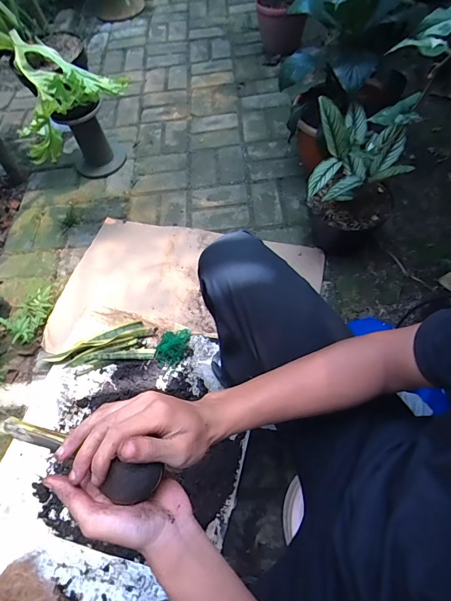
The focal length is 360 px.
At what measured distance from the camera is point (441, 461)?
352 millimetres

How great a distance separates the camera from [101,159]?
134.8 centimetres

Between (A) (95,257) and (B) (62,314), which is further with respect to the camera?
(A) (95,257)

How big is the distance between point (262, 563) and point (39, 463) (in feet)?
1.741

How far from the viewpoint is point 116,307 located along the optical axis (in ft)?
3.228

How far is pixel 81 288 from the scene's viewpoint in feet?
3.455

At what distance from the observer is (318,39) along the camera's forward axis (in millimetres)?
1560

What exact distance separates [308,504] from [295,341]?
0.227 metres

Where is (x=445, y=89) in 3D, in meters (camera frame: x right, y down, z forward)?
(0.788, -0.759, 1.285)

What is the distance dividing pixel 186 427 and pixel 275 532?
54.7 cm

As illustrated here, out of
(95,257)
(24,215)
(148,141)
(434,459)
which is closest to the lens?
(434,459)

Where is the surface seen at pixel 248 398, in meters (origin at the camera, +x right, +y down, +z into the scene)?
(0.025, 0.106, 0.388)

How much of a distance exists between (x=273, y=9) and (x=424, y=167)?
0.909m

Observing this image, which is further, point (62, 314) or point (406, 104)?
point (62, 314)

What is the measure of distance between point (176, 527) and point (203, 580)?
0.047 m

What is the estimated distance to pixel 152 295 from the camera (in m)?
1.021

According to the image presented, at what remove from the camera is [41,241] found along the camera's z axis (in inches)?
46.28

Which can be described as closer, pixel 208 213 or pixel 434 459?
pixel 434 459

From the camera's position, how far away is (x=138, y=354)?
2.983 feet

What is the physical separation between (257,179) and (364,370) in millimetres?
969

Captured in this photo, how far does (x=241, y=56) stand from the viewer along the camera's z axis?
165.2 cm

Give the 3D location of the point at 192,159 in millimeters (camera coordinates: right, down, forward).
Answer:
(-121, -527, 1336)

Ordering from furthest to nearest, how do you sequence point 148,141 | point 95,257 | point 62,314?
point 148,141, point 95,257, point 62,314
